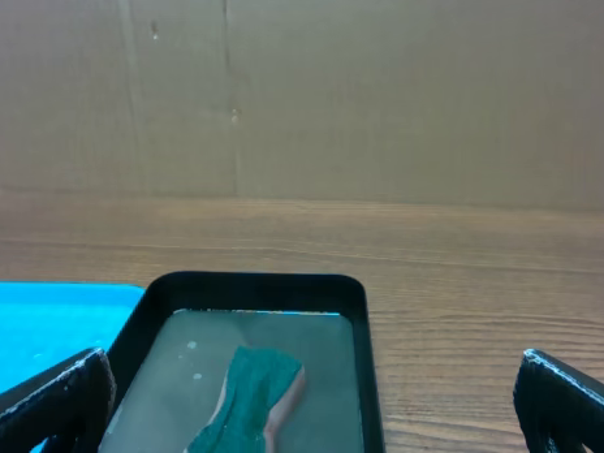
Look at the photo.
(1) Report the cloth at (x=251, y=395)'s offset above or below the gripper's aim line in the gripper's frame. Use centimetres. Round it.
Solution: 15cm down.
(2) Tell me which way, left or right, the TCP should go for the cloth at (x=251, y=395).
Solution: Left.
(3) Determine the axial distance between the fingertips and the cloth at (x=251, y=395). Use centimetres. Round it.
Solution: 13cm.
